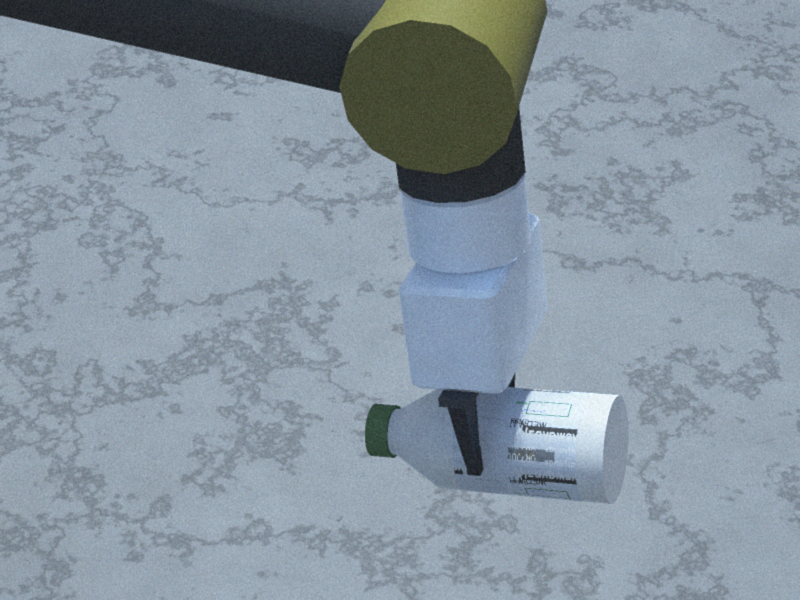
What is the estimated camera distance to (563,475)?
1039 mm

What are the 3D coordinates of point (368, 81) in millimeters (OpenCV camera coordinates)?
(-15, -106, 934)

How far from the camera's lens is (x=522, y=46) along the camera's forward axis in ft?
3.08

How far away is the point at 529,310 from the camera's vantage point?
3.411 ft

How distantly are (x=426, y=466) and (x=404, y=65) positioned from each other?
251 mm

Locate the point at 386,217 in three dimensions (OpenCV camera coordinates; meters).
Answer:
(-0.011, -0.066, 1.545)

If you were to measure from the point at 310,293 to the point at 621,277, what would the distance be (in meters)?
0.24

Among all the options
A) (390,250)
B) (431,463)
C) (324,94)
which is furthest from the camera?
(324,94)

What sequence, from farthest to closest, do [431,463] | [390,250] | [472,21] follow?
1. [390,250]
2. [431,463]
3. [472,21]

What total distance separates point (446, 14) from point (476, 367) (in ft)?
0.63

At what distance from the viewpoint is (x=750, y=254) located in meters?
1.52

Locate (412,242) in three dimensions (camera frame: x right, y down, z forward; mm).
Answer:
(7, -30, 1005)

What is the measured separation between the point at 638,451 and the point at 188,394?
1.052 ft

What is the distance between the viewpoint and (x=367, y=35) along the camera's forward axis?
91.9cm

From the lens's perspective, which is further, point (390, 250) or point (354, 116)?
point (390, 250)

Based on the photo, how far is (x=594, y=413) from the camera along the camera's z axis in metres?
1.04

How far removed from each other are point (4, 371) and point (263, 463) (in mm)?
210

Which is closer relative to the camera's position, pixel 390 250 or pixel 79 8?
pixel 79 8

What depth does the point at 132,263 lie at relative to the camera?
148.9cm

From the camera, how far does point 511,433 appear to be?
104.6 cm

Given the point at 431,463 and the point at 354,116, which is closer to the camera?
the point at 354,116

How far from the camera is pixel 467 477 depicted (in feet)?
3.48

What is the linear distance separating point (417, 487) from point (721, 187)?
0.44 m
